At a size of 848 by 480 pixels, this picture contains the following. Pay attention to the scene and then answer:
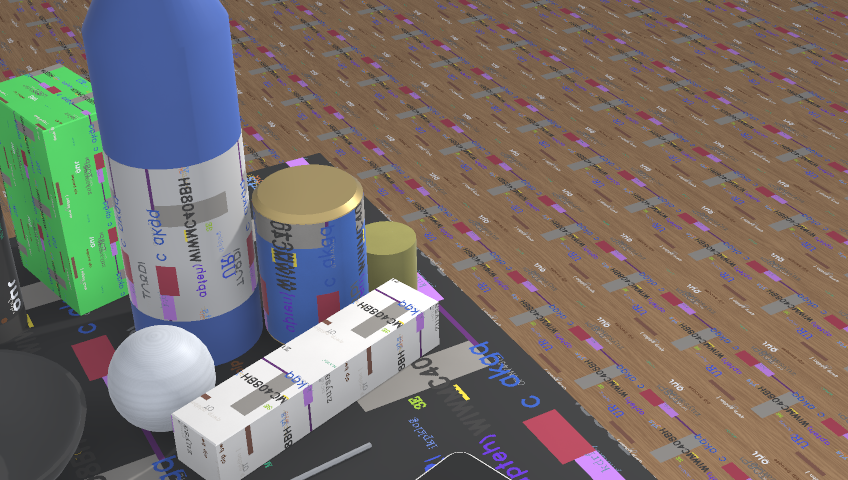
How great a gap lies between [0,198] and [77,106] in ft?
4.880

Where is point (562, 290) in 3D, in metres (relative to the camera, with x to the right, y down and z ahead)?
(0.218, 0.079, 1.961)

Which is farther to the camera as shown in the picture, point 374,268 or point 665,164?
point 665,164

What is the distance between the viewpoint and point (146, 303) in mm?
823

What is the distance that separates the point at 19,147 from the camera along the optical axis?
860 millimetres

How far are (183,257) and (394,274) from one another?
0.158 meters

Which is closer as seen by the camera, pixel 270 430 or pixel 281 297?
pixel 270 430

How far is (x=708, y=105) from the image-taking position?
2490 millimetres

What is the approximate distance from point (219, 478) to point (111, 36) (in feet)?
0.874

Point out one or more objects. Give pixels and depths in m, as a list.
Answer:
- ball (158,375): 0.750 m
- can (309,246): 0.806 m

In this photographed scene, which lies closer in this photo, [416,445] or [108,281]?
[416,445]

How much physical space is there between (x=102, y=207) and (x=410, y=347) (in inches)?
9.40

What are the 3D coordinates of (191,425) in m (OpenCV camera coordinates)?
(-0.138, 0.110, 0.738)

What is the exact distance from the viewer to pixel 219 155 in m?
0.773

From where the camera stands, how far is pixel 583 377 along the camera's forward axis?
5.834ft

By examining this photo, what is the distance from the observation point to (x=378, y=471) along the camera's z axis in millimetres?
756

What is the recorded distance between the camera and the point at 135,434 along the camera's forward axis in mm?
789

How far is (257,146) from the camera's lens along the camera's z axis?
238.3 centimetres
